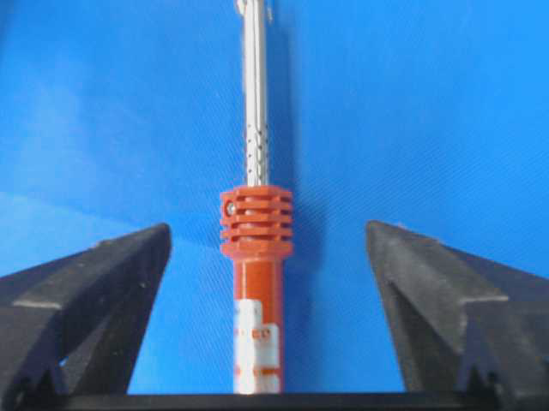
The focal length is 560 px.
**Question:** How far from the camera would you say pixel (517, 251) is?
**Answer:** It's 7.6 in away.

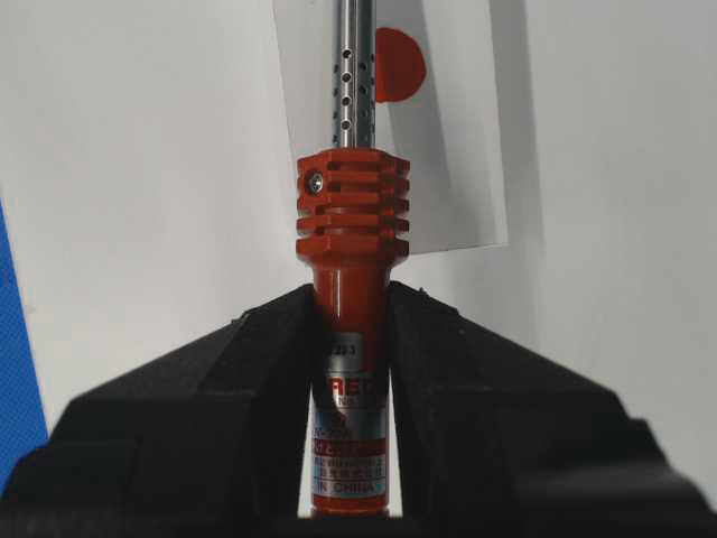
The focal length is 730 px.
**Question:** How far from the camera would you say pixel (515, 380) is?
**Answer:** It's 3.5 in away.

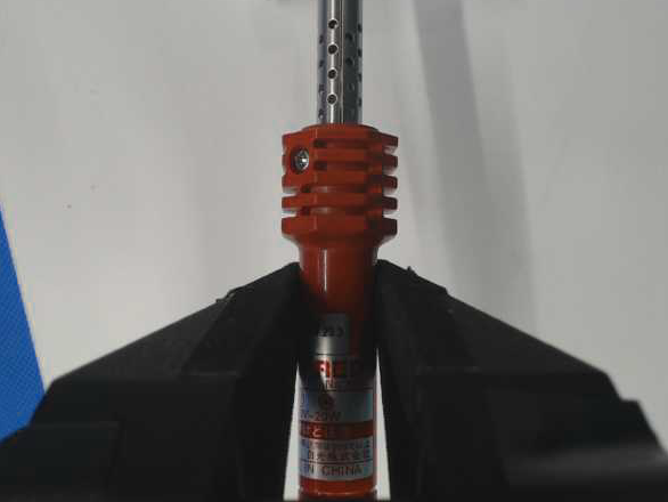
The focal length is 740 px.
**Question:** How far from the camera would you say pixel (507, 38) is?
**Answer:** It's 8.1 in away.

